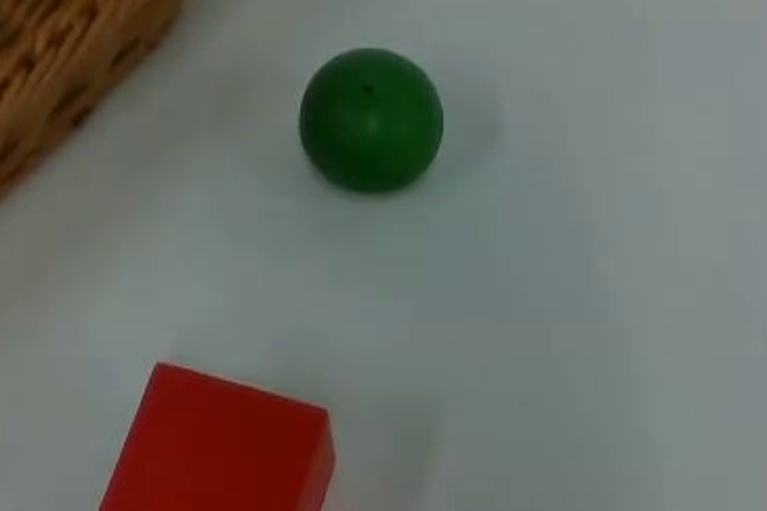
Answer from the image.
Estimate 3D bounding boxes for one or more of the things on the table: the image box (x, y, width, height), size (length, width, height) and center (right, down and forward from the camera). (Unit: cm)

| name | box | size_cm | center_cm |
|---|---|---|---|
| green ball | [298, 48, 145, 145] | [4.2, 3.6, 4.0] | [-0.4, -3.6, 41.0] |

